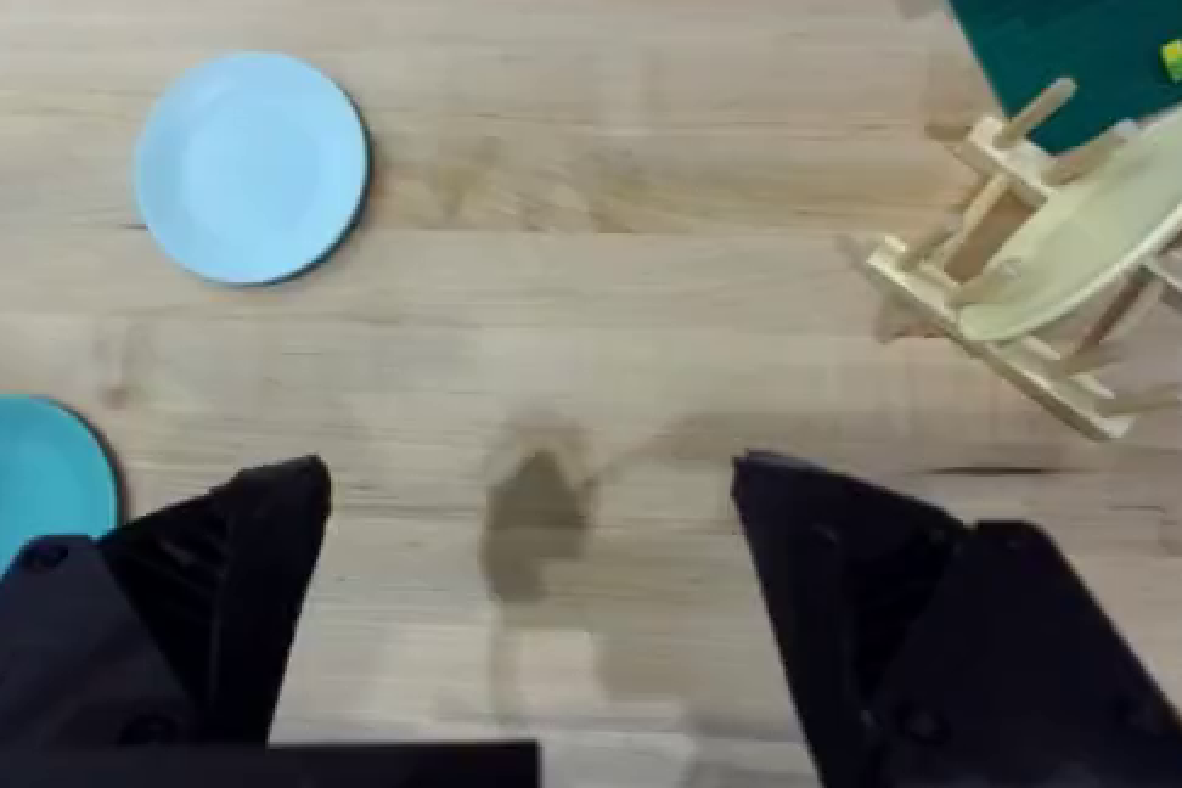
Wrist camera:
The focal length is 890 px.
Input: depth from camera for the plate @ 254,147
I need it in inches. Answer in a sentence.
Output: The plate @ 254,147 sits 17.0 in from the camera.
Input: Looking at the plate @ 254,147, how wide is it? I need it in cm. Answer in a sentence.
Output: The width of the plate @ 254,147 is 11.4 cm.
